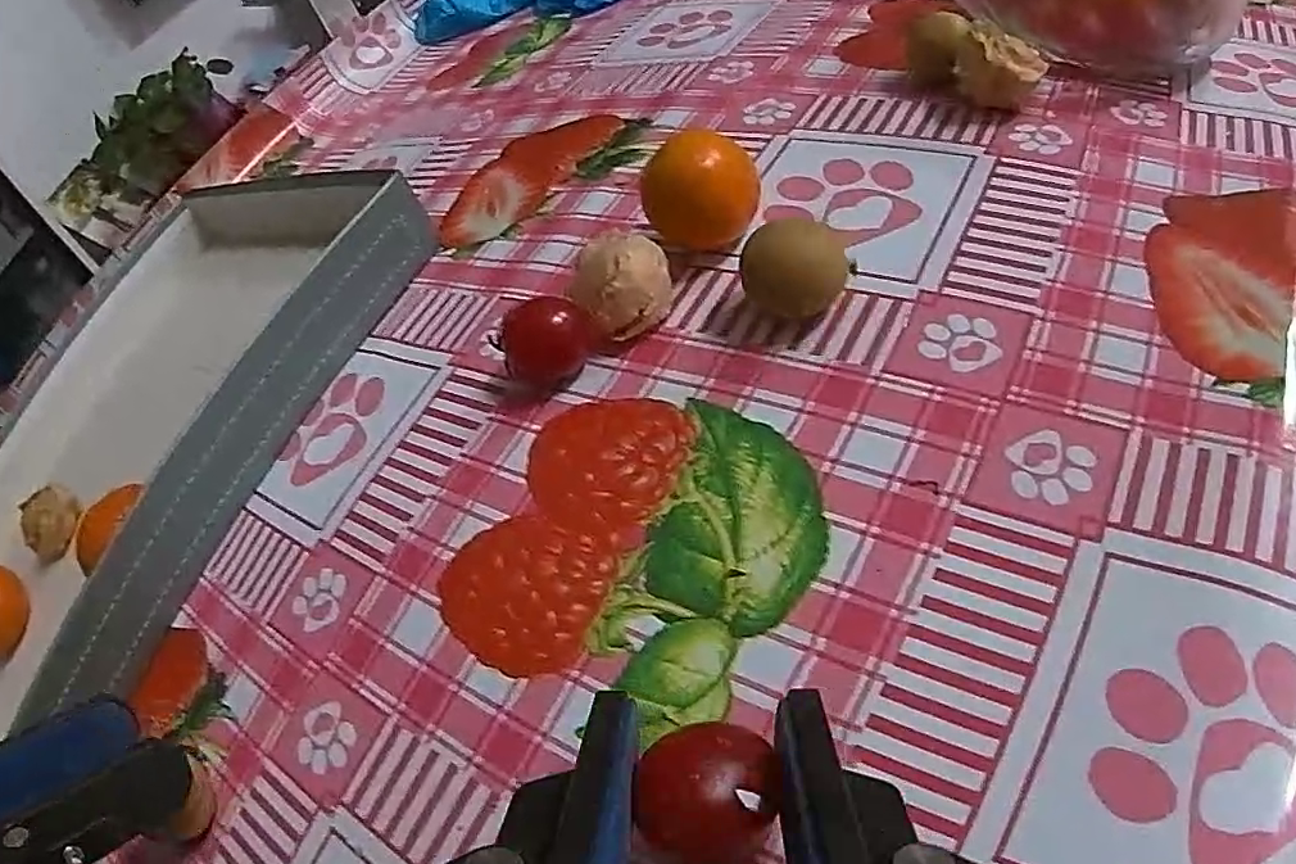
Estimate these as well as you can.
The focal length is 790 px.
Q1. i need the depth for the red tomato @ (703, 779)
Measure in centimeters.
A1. 10.8

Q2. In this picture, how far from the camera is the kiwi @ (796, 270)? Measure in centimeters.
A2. 18.2

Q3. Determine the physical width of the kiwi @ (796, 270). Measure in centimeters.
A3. 2.7

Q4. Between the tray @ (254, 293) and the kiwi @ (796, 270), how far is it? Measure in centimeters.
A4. 25.8

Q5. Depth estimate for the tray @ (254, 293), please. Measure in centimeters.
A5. 30.4

